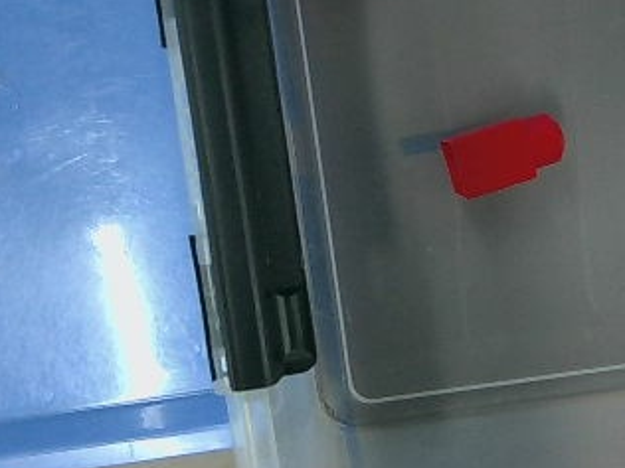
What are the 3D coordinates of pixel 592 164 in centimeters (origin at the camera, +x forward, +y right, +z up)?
(49.3, 15.1, 3.8)

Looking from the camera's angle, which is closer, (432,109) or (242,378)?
(242,378)

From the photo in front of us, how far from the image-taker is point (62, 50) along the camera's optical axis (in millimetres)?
485

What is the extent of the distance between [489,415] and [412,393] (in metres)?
0.044

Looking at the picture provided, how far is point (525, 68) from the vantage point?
0.486 meters

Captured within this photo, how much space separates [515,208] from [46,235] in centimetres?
25.4

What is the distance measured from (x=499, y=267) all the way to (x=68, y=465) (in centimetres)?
25.2

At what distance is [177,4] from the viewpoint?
313mm

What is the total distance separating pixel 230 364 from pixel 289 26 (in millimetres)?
221

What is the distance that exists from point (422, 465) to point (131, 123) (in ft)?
0.808

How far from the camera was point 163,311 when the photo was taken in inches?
19.82

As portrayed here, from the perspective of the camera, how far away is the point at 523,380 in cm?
50.9

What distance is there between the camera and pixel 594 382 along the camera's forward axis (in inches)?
20.08

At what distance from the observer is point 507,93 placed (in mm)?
488

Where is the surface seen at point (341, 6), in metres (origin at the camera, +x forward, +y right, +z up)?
(0.481, 0.015, 0.121)

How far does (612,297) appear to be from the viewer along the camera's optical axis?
503mm

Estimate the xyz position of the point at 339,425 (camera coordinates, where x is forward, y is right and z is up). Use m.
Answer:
(0.510, 0.015, -0.105)

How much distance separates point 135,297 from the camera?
0.502 m

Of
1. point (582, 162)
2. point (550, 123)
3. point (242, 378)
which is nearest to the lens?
point (242, 378)

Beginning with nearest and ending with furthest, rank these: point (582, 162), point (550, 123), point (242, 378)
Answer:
point (242, 378) < point (550, 123) < point (582, 162)

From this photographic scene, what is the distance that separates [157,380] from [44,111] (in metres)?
0.158

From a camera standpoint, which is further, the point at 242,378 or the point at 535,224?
the point at 535,224

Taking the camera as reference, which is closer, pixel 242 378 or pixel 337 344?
pixel 242 378
